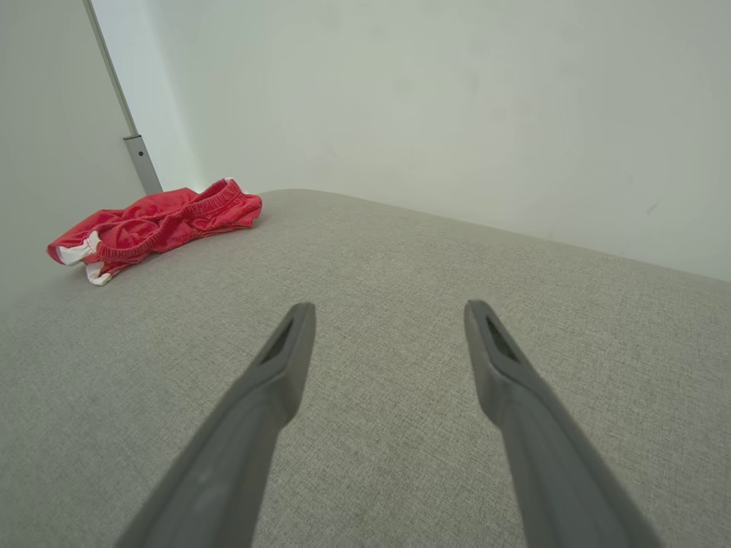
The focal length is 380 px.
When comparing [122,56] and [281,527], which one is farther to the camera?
[122,56]

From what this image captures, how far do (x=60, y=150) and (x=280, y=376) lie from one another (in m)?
1.152

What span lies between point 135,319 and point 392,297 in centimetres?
22.8

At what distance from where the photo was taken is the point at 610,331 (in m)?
0.243

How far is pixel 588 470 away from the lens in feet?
0.187

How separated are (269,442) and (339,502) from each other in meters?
0.126

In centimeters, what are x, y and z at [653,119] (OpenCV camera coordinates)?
(35.0, -19.0, 43.0)

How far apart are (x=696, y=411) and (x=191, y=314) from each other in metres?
0.365

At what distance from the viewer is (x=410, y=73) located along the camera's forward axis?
2.027 feet

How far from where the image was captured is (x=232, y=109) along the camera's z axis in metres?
0.947

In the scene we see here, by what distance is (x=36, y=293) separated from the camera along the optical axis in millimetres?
426

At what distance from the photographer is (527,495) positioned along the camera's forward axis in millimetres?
64

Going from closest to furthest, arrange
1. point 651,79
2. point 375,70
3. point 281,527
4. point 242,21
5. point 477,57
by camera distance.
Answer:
point 281,527 < point 651,79 < point 477,57 < point 375,70 < point 242,21

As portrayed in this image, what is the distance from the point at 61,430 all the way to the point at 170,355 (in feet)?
0.263

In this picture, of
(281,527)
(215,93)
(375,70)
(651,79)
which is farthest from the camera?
(215,93)

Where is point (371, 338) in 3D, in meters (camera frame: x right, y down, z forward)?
(0.004, 0.046, 0.267)

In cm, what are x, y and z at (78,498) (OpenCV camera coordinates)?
(-16.2, 12.7, 21.2)

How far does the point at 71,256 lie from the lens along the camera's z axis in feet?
1.325

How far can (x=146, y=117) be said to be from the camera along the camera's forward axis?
1.071 meters

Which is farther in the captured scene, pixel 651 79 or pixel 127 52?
pixel 127 52

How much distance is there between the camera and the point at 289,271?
14.38 inches

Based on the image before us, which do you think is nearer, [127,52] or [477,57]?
[477,57]

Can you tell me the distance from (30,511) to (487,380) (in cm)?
27.7
